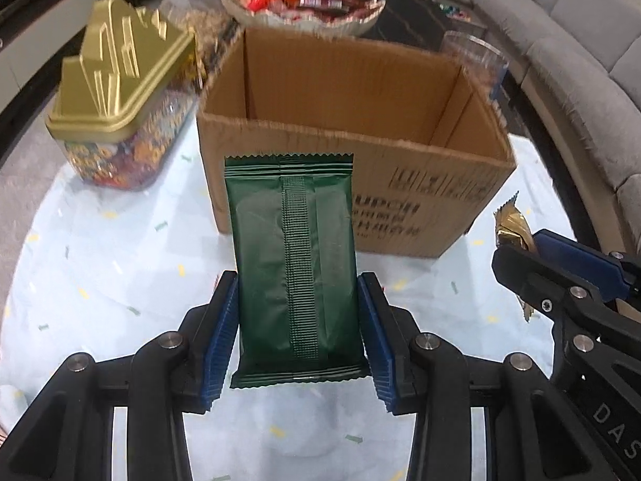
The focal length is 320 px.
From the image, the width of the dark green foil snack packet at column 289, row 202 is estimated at 44 mm.
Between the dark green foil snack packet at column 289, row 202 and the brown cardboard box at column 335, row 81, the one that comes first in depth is the dark green foil snack packet.
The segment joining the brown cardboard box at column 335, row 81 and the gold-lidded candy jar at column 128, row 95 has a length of 212 mm.
